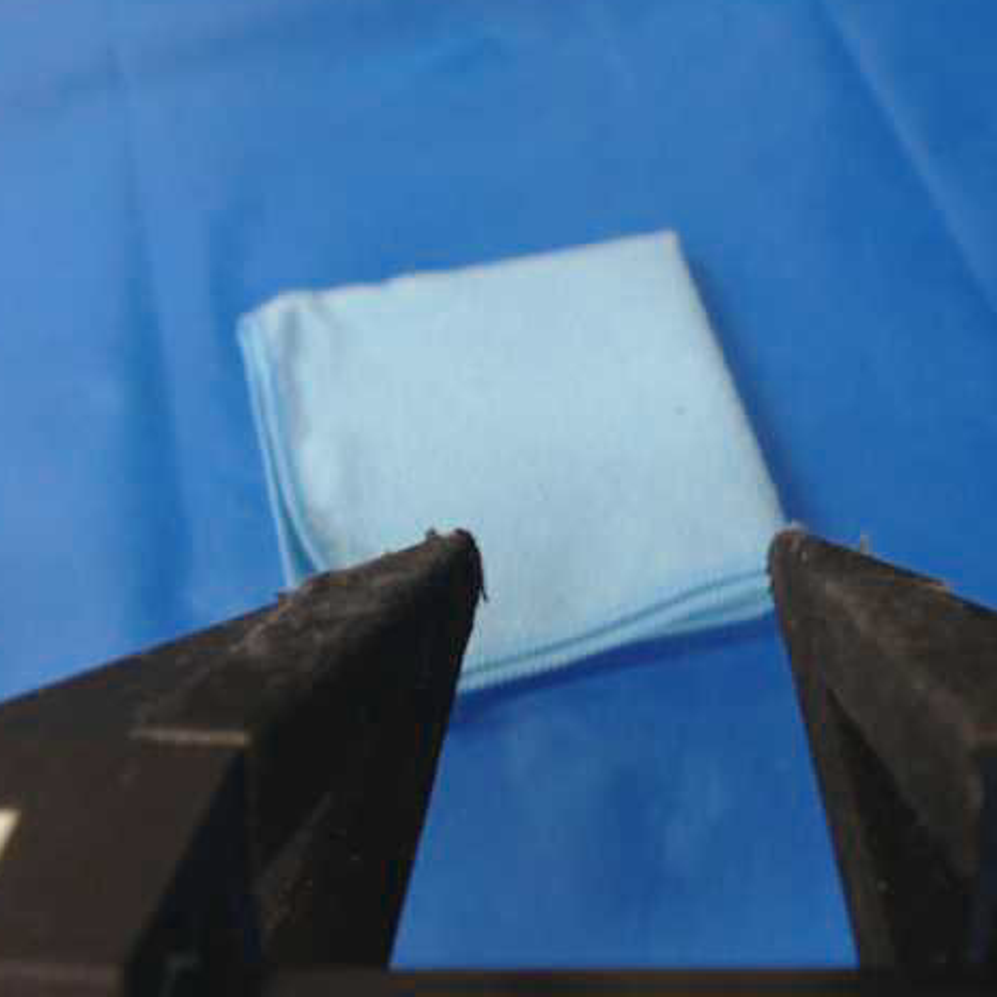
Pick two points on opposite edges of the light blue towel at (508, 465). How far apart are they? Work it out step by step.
Real size: about 14.4 cm
Endpoints: (278, 511), (746, 419)
Size in pixels = sqrt((746 - 278)^2 + (511 - 419)^2) = 477 px
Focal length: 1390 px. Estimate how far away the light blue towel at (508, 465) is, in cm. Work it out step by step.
Distance = focal length * real size / size in pixels = 1390 * 14.4 / 477 = 42.0 cm
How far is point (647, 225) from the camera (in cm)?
49.7
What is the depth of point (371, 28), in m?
0.569
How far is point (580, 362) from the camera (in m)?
0.439
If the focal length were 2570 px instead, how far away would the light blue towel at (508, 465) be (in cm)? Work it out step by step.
Distance = focal length * real size / size in pixels = 2570 * 14.4 / 477 = 77.6 cm
